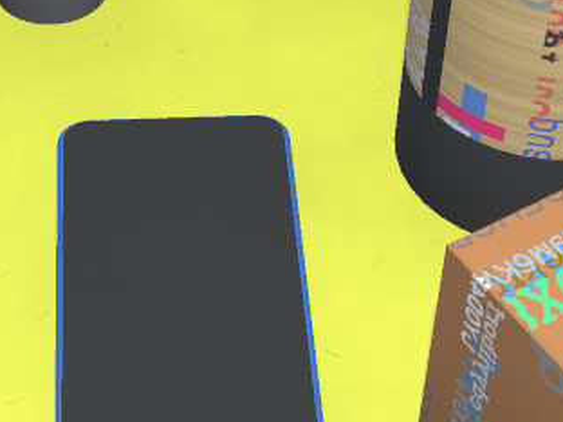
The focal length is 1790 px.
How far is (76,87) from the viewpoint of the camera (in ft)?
2.01

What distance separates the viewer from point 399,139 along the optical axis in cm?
58.8

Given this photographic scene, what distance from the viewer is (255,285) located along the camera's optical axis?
54.5 centimetres

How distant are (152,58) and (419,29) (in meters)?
0.12

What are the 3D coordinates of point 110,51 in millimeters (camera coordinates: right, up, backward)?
(-60, 56, -626)

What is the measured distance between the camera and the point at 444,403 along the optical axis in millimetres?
484

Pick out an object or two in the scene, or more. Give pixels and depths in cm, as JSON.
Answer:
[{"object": "phone", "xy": [174, 311], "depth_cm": 53.7}]

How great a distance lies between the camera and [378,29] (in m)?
0.64

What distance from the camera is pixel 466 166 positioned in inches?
21.87

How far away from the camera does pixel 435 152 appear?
56.3cm

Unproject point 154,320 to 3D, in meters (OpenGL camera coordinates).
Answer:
(-0.038, -0.033, -0.534)

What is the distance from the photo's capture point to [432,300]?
0.55 m
